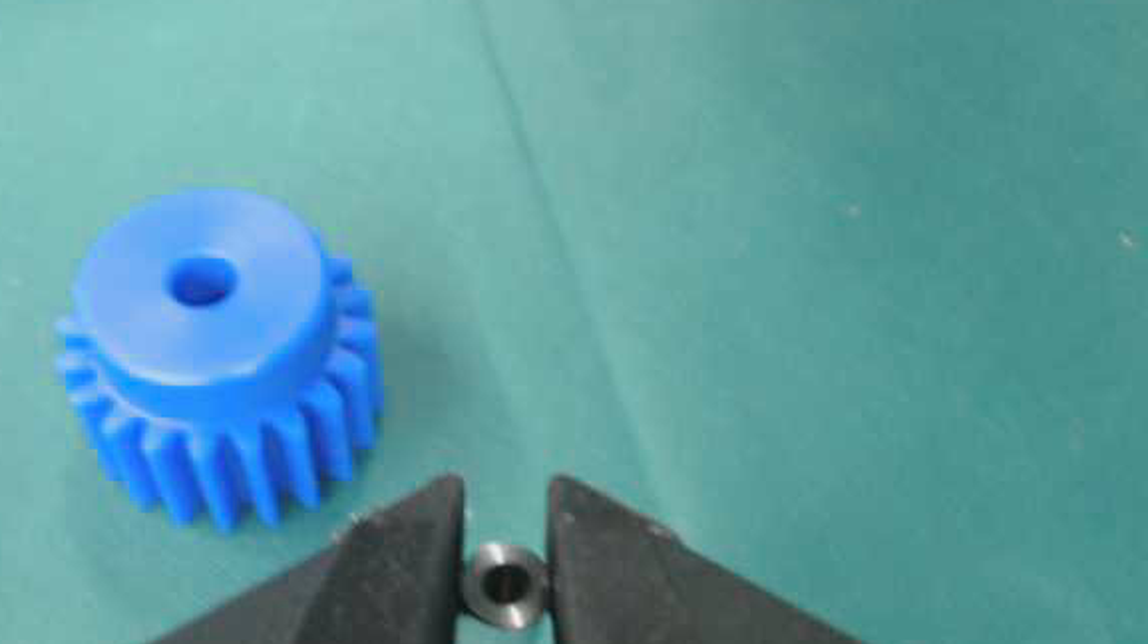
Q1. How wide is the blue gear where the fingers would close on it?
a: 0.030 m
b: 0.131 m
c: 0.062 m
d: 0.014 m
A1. c: 0.062 m

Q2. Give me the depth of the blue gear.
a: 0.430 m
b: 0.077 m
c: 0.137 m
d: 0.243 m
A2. d: 0.243 m

